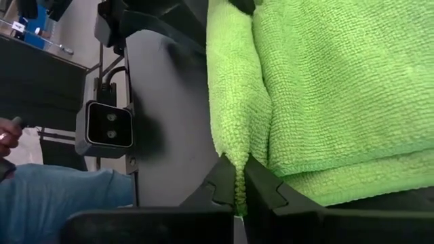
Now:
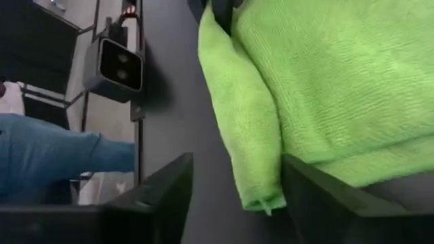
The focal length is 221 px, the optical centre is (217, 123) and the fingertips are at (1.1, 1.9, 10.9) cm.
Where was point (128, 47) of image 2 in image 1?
[117, 104]
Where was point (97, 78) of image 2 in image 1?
[86, 144]
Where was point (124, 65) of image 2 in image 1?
[113, 124]
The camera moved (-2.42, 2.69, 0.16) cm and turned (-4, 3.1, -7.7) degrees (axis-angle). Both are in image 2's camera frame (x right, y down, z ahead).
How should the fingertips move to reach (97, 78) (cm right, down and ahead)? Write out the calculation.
Match in image 1: (86, 144)
Lens distortion: small
Without the rotation = (86, 144) rotated by (4, -3.1, 7.7) degrees = (69, 110)
Disparity in y = 110 − 78 = 32 px
Pixels from centre = 110 − 123 = -13 px
Depth = (focal length × move down − pixels from centre × move ahead) / disparity = (221 × 2.69 − (-13) × 0.16) / 32 = (594.49 − (-2.08)) / 32 = 596.57 / 32 = 18.6 cm
Right of the camera = (x − centre x) × depth / focal length = (97 − 217) × 18.6 / 221 = -10.1 cm
Down from the camera = (y − centre y) × depth / focal length = (78 − 123) × 18.6 / 221 = -3.8 cm
From the fingertips = (right, down, depth) − fingertips = (-10.1, -3.8, 18.6) − (1.1, 1.9, 10.9) = (-11.2, -5.7, 7.7) cm
Between the fingers? no
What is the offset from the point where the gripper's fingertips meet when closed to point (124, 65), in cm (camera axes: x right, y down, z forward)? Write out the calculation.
Match in image 1: (113, 124)
Lens distortion: small
Without the rotation = (113, 124) rotated by (4, -3.1, 7.7) degrees = (99, 93)
Disparity in y = 93 − 65 = 28 px
Pixels from centre = 93 − 123 = -30 px
Depth = (focal length × move down − pixels from centre × move ahead) / disparity = (221 × 2.69 − (-30) × 0.16) / 28 = (594.49 − (-4.8)) / 28 = 599.29 / 28 = 21.4 cm
Right of the camera = (x − centre x) × depth / focal length = (124 − 217) × 21.4 / 221 = -9.0 cm
Down from the camera = (y − centre y) × depth / focal length = (65 − 123) × 21.4 / 221 = -5.6 cm
From the fingertips = (right, down, depth) − fingertips = (-9.0, -5.6, 21.4) − (1.1, 1.9, 10.9) = (-10.1, -7.5, 10.5) cm
Between the fingers? no
